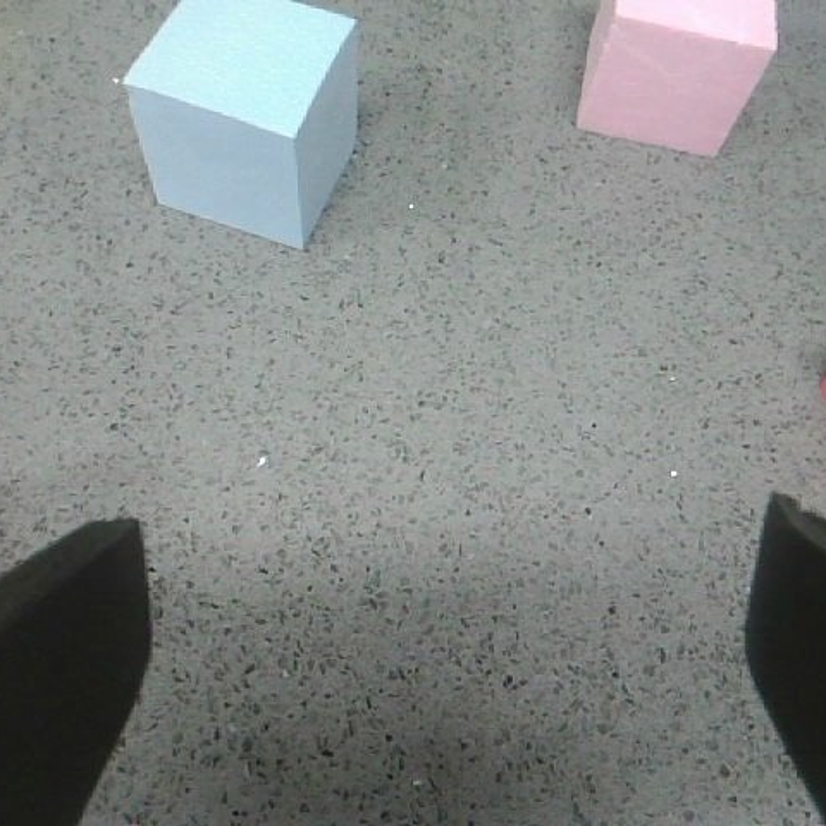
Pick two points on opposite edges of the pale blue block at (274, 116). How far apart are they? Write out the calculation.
True span ≈ 8.9 cm
Edge pixels: (131, 70), (354, 142)
Span in the image = sqrt((354 - 131)^2 + (142 - 70)^2) = 234 px
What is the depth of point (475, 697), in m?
0.255
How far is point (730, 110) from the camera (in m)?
0.345
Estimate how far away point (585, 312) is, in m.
0.325
